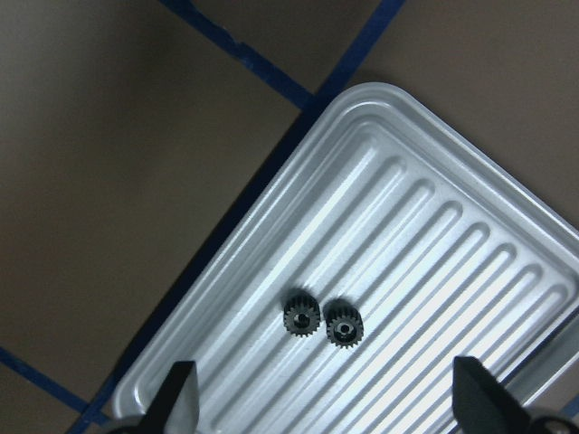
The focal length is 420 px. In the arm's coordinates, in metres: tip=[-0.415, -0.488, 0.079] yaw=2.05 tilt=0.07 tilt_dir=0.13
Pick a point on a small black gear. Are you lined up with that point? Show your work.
Small black gear: at (302, 309)
Where the gripper would land: (315, 287)
Gap right in the image ≈ -0.008 m
Gap up in the image ≈ -0.008 m
Image right, in the arm's axes = (cos(yaw), sin(yaw)) = (cos(2.05), sin(2.05)) = (-0.461, 0.887)
Image up, in the arm's axes = (-sin(yaw), cos(yaw)) = (-0.887, -0.461)
Move = gap right · image right + gap up · image up = -0.008 · (-0.461, 0.887) + (-0.008) · (-0.887, -0.461) = (0.011, -0.003) m
Target = tip + move = (-0.415, -0.488) + (0.011, -0.003) = (-0.404, -0.491) m
Length of the move = √(0.011² + (-0.003)²) = 0.011 m
Lined up (within 0.02 m)? 0.011 < 0.02, so yes
